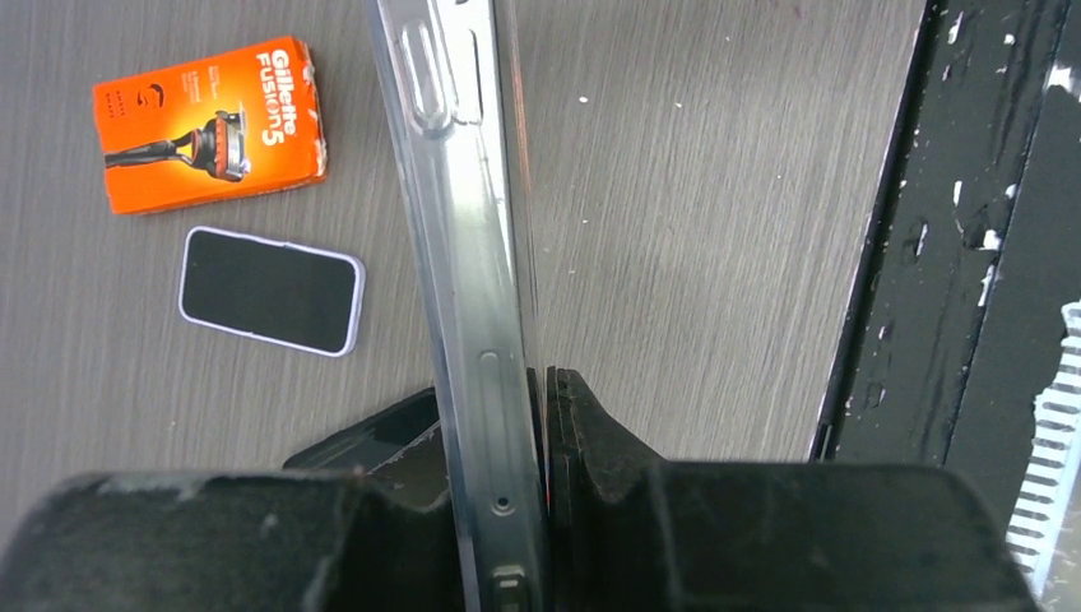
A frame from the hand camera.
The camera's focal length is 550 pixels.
The phone seen at [272, 292]: how wide? Reply in plain English.
Edge to edge, the phone seen at [272, 292] spans 0.077 metres.

